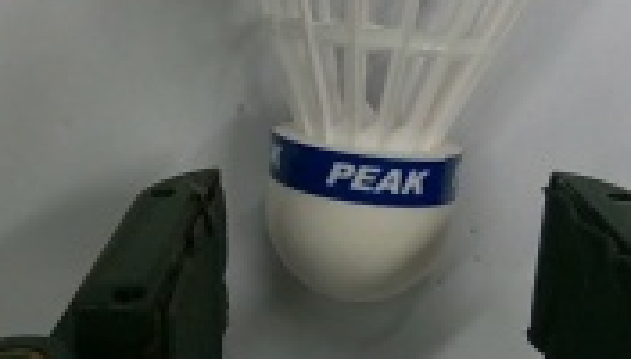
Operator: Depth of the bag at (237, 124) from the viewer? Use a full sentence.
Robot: The camera can't see the bag from here.
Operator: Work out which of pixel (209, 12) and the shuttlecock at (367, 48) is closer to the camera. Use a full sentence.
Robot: In the depth comparison of pixel (209, 12) and the shuttlecock at (367, 48), the closer one is the shuttlecock at (367, 48).
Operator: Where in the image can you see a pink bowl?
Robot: I'd need a view that shows the pink bowl, and this one doesn't.
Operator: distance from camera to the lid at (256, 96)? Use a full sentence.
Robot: This photo doesn't show any lid.
